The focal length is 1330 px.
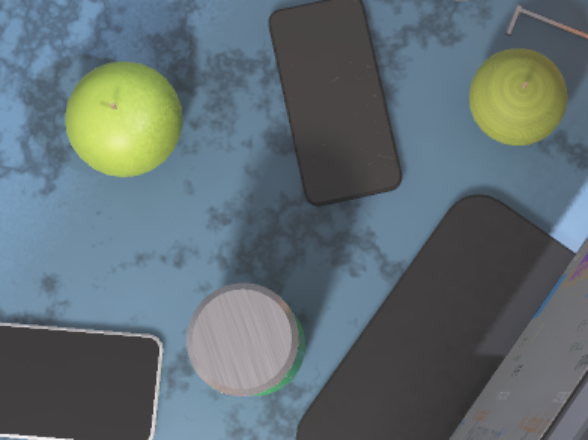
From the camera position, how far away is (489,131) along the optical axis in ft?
2.888

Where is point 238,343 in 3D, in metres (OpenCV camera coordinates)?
(-0.032, 0.072, 0.784)

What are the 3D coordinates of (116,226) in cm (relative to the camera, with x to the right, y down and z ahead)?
(-12.1, 0.4, 92.0)

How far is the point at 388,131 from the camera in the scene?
91.2 cm

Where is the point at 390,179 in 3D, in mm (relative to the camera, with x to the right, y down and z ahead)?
(66, -28, 908)

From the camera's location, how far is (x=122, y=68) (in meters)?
0.872

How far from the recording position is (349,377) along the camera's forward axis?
0.890m

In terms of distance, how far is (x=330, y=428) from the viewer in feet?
2.908

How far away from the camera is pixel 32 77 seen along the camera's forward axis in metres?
0.936

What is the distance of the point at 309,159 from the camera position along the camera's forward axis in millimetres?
912

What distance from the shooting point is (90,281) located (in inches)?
36.05

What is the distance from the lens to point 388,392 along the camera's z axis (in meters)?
0.888
